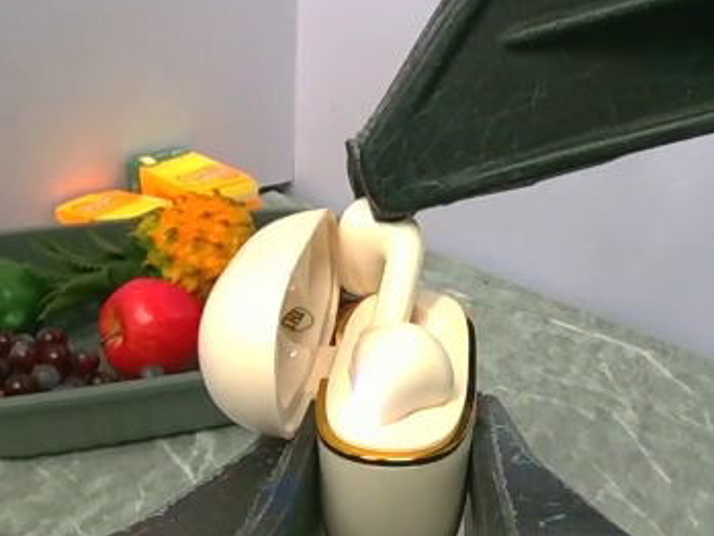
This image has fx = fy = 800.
In terms of distance to the camera, between the spot at pixel 148,252 and the spot at pixel 481,475 the larger belongs to the spot at pixel 148,252.
Along the camera's viewing axis, the spot at pixel 397,483 is 10.4 cm out.
The Euclidean distance from the spot at pixel 148,252 to the spot at pixel 557,80 measures 58.1 cm.
Of the spot at pixel 557,80 and the spot at pixel 667,252, the one in front from the camera's view is the spot at pixel 557,80.
The camera's distance to the spot at pixel 295,314 comes out to 11.7 cm.
The camera's distance to the spot at pixel 68,76 comes out to 77.8 cm.
